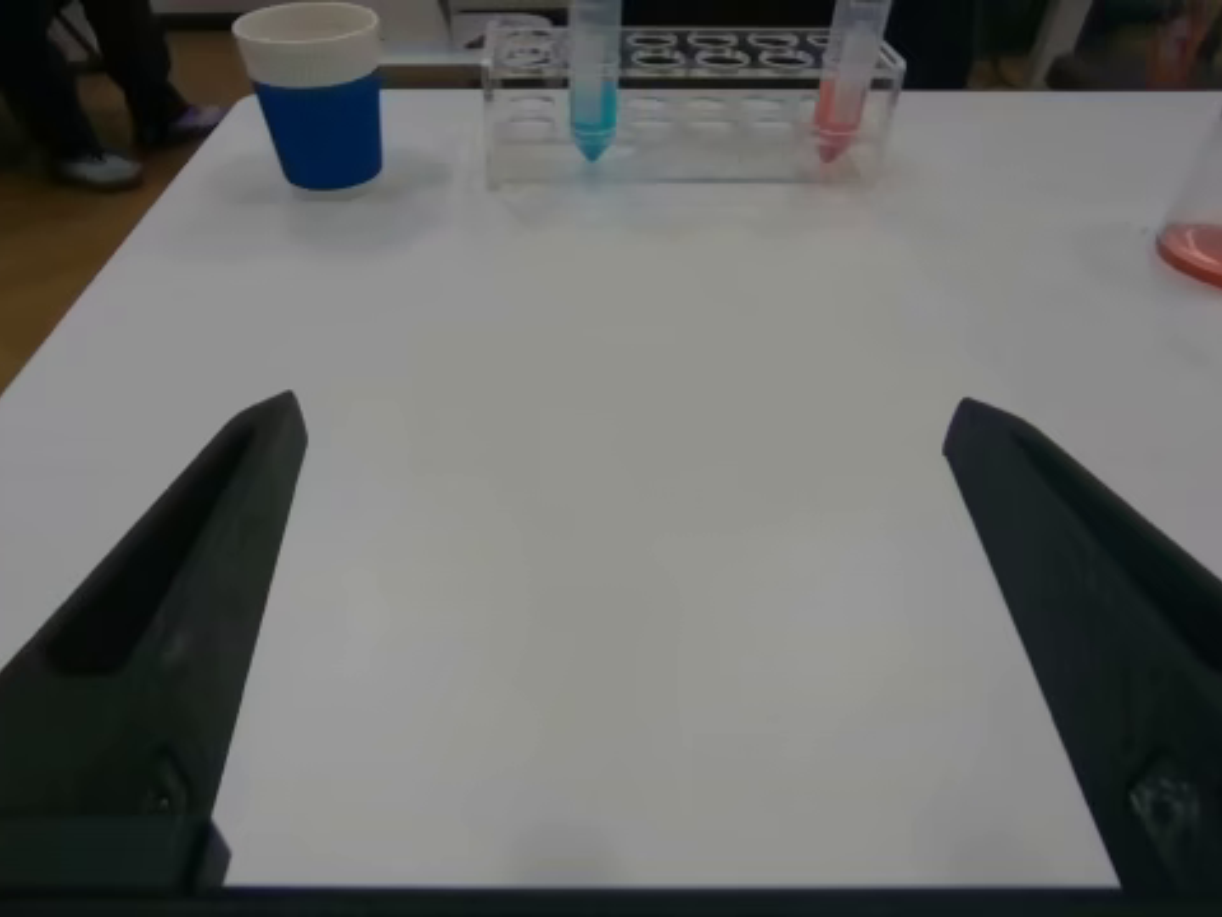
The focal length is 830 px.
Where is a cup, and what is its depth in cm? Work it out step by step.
Location: (339, 141)
Edges: (258, 98), (378, 98)
Span in the image = 378 − 258 = 120 px
True span ≈ 6.4 cm
Distance = focal length × true span / span in the image = 830 × 6.4 / 120 = 44.3 cm
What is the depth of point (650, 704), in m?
0.243
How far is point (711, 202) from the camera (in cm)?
48.2
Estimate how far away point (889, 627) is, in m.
0.264
